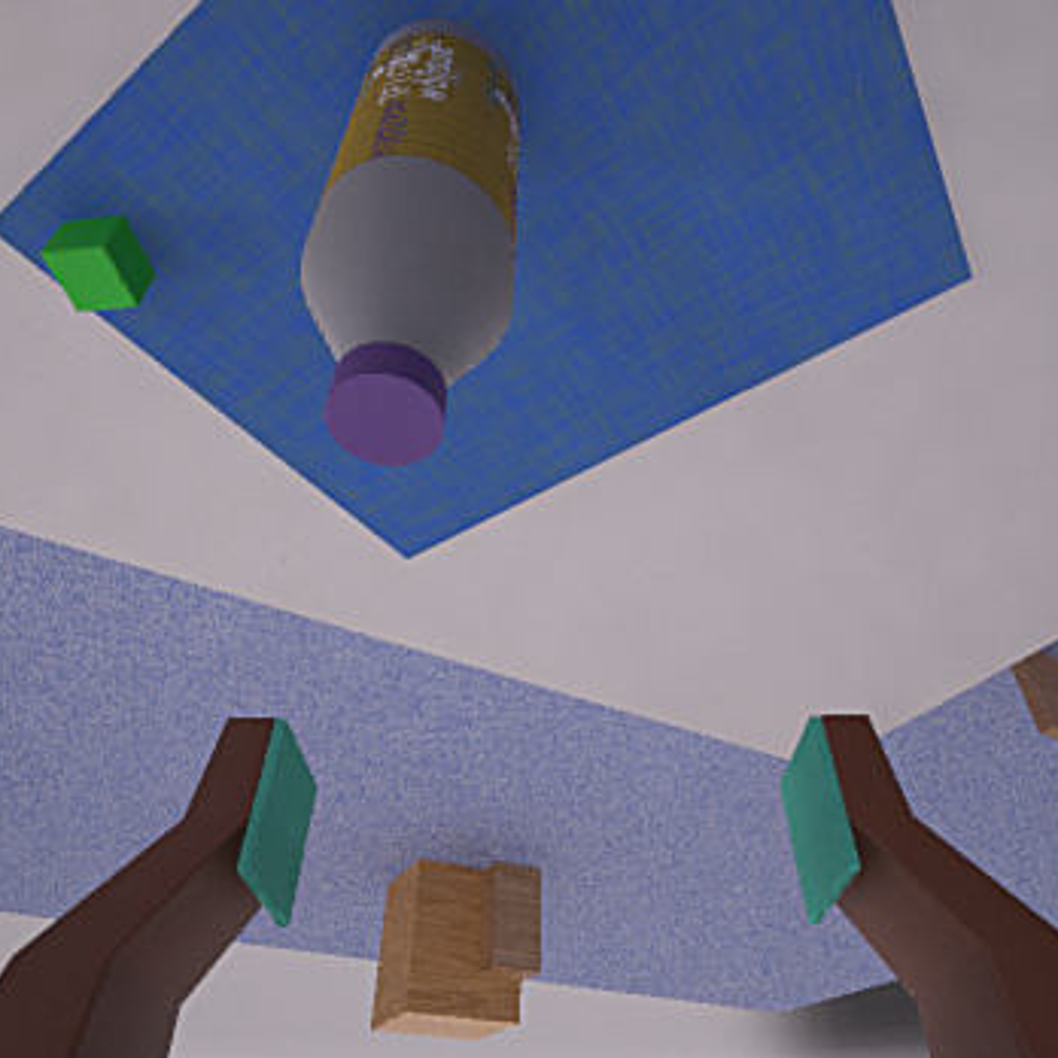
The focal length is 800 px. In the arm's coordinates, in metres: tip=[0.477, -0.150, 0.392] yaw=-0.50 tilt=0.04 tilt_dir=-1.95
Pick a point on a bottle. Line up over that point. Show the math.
Bottle: pixel (414, 238)
Where the gripper would land: (543, 61)
Error right in the image ≈ -0.035 m
Error up in the image ≈ 0.007 m, ignoring height (the point only appears below the landing spot because of the viewpoint)
Image right, in the arm's axes = (cos(yaw), sin(yaw)) = (cos(-0.50), sin(-0.50)) = (0.878, -0.479)
Image up, in the arm's axes = (-sin(yaw), cos(yaw)) = (0.479, 0.878)
Move = error right · image right + error up · image up = -0.035 · (0.878, -0.479) + 0.007 · (0.479, 0.878) = (-0.027, 0.023) m
Target = tip + move = (0.477, -0.150) + (-0.027, 0.023) = (0.450, -0.127) m
Distance to move = √((-0.027)² + 0.023²) = 0.035 m
Lined up before the move (within 0.02 m)? 0.035 ≥ 0.02, so no
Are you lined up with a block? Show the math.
Block: pixel (98, 262)
Where the gripper would land: (543, 61)
Error right in the image ≈ -0.192 m
Error up in the image ≈ -0.067 m
Image right, in the arm's axes = (cos(yaw), sin(yaw)) = (cos(-0.50), sin(-0.50)) = (0.878, -0.479)
Image up, in the arm's axes = (-sin(yaw), cos(yaw)) = (0.479, 0.878)
Move = error right · image right + error up · image up = -0.192 · (0.878, -0.479) + (-0.067) · (0.479, 0.878) = (-0.201, 0.033) m
Target = tip + move = (0.477, -0.150) + (-0.201, 0.033) = (0.276, -0.117) m
Distance to move = √((-0.201)² + 0.033²) = 0.204 m
Lined up (within 0.02 m)? 0.204 ≥ 0.02, so no
